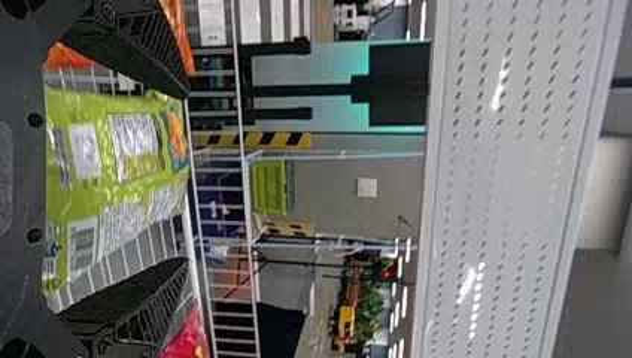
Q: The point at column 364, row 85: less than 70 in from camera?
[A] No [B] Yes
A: B
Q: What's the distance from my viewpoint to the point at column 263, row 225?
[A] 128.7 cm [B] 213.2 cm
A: B
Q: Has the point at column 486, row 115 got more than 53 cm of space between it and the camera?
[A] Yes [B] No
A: B
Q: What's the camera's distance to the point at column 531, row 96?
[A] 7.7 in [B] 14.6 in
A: B
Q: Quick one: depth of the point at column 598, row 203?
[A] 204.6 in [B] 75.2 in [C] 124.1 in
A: B
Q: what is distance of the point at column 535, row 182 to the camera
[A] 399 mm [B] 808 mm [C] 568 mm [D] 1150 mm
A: A
